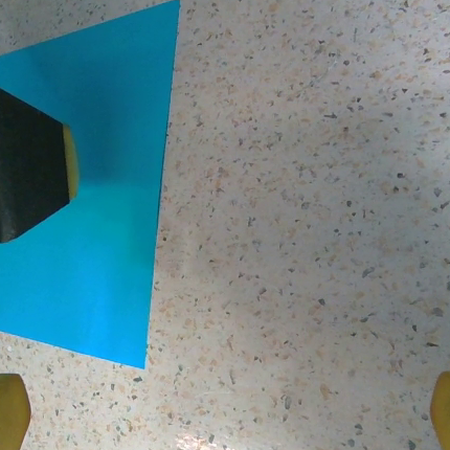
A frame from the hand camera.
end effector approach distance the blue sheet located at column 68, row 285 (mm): 134
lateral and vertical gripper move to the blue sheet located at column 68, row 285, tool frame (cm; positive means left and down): 9.2, 5.6
